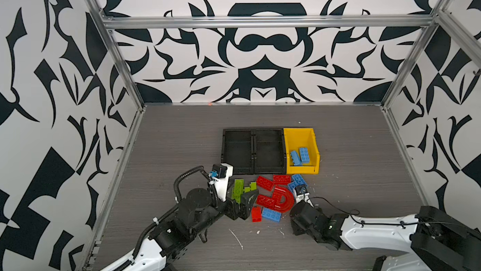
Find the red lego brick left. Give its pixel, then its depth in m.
(262, 182), 0.957 m
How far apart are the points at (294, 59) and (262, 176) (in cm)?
51.1
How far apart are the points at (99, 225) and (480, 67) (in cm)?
131.3
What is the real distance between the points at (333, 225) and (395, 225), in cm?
16.5
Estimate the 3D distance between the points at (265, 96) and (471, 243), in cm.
93.7
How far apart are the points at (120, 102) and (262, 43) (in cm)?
65.4
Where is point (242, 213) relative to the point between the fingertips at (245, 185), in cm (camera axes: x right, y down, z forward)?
-0.4, 5.7, -8.4
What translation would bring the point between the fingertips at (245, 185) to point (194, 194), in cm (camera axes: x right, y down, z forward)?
-11.0, -1.5, -17.3
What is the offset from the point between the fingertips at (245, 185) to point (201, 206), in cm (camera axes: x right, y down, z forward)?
-9.0, 0.6, -19.5
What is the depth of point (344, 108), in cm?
128.1
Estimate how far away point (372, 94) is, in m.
1.246
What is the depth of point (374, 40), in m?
1.050
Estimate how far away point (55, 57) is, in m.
0.755
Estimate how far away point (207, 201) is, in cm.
57.9
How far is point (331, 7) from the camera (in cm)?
93.4
